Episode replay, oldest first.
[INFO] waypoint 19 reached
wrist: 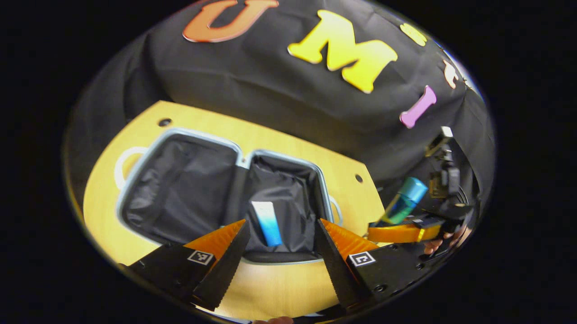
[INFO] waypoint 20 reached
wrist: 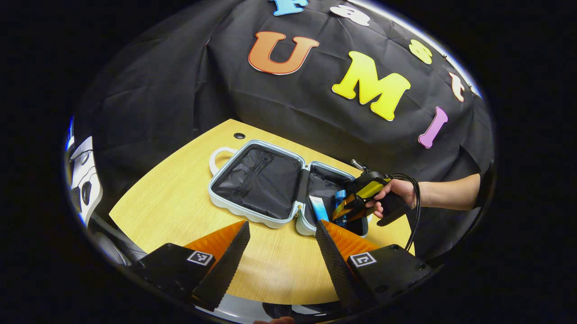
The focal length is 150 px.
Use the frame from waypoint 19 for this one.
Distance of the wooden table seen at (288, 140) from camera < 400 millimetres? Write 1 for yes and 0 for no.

0

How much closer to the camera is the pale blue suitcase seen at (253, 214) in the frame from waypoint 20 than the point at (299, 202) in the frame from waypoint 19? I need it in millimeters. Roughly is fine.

104 millimetres.

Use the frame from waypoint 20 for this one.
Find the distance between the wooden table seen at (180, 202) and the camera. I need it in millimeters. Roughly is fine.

273 millimetres.

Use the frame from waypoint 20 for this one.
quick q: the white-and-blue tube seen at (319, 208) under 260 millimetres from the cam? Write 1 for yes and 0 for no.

0

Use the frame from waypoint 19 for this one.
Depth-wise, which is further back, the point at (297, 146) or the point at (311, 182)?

The point at (297, 146).

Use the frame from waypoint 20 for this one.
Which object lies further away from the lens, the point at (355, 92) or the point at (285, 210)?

The point at (355, 92).

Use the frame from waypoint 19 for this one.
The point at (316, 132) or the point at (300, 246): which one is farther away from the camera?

The point at (316, 132).

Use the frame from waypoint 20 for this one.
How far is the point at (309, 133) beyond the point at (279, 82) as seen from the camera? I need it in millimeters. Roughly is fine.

141 millimetres.

